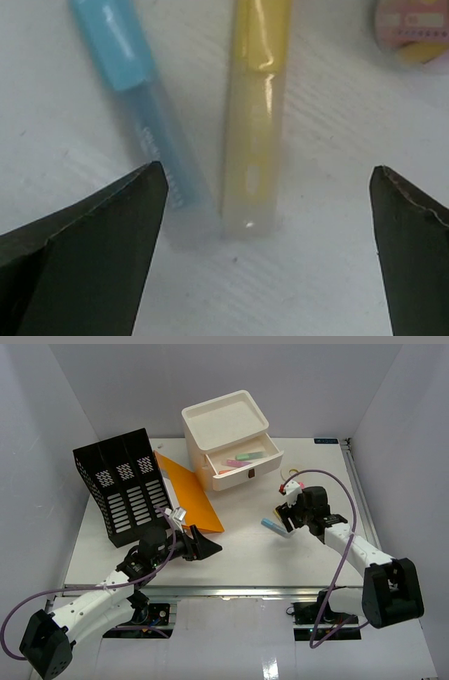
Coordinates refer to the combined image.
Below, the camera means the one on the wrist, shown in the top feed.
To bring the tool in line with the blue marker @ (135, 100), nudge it left.
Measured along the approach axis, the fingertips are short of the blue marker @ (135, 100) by 2 inches.
